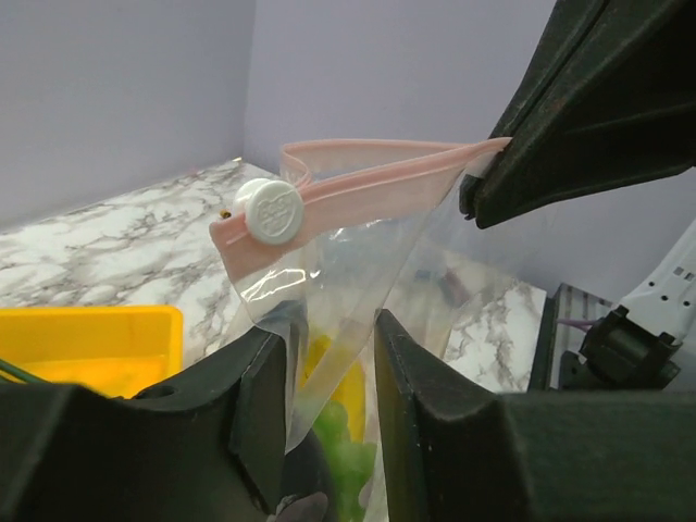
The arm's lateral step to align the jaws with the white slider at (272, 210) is 13 mm left.
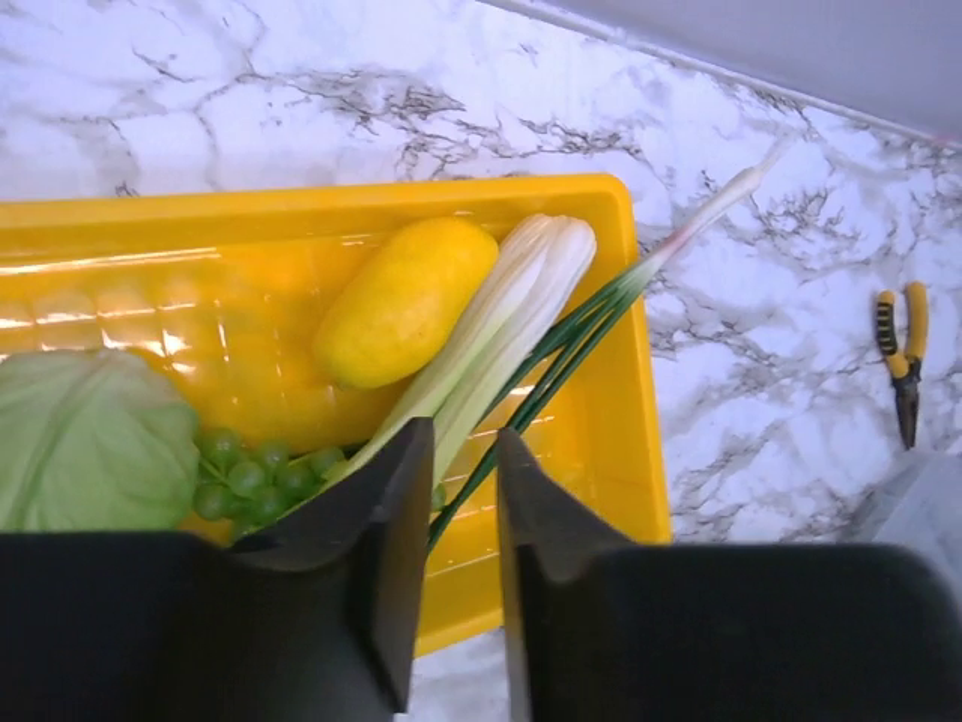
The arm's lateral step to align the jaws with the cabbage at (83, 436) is 149 mm left.
